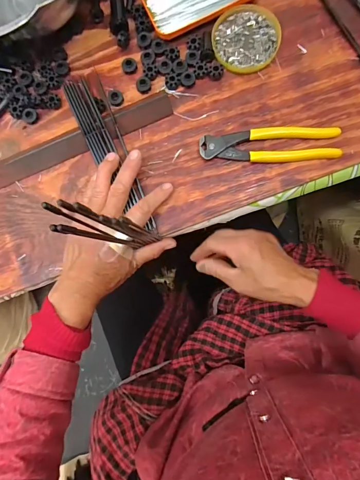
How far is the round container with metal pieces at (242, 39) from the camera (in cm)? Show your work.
Edges: (246, 4), (246, 74)
Real size ~ 8.8 cm
Size in pixels = 74 - 4 = 70 px
Focal length ~ 320 px
Distance = focal length * real size / size in pixels = 320 * 8.8 / 70 = 40.2 cm
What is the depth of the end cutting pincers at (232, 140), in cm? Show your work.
Edges: (198, 151), (341, 151)
Real size ~ 17.2 cm
Size in pixels = 341 - 198 = 143 px
Distance = focal length * real size / size in pixels = 320 * 17.2 / 143 = 38.5 cm
